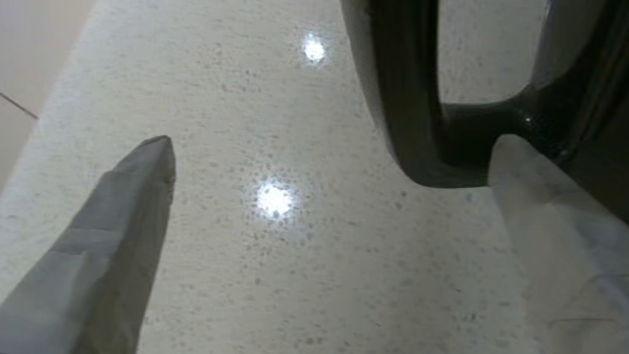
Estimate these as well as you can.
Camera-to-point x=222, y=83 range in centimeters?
approximately 35.6 cm
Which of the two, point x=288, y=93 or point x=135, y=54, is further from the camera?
point x=135, y=54
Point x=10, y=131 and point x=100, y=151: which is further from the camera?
point x=10, y=131
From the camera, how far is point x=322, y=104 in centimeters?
approximately 32.1 cm
